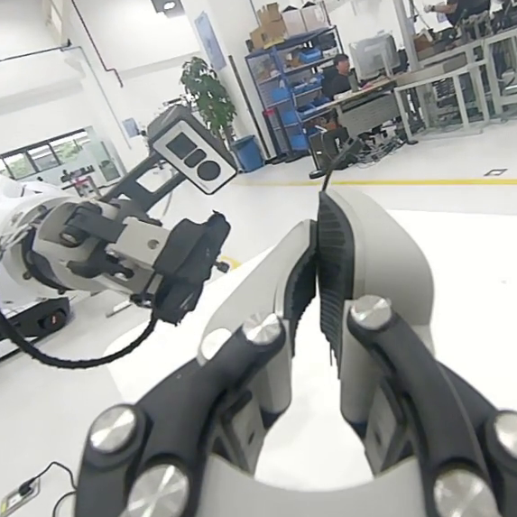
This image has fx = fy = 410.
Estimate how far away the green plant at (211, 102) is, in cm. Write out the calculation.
Physical span ≈ 113.8 cm
Edges: (186, 62), (231, 132)
Span in pixels = √((231 − 186)² + (132 − 62)²) = 83 px
Distance from the camera = focal length × physical span / span in pixels = 410 × 113.8 / 83 = 562.1 cm
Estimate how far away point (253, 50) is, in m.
4.950
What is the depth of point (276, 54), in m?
4.805
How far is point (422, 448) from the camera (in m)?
0.064
